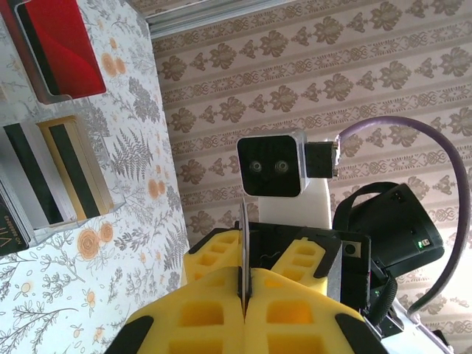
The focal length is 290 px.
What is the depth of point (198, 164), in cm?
77.2
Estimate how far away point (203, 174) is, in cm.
77.0
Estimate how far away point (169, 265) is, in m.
0.591
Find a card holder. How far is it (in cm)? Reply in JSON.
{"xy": [46, 29], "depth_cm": 23.5}
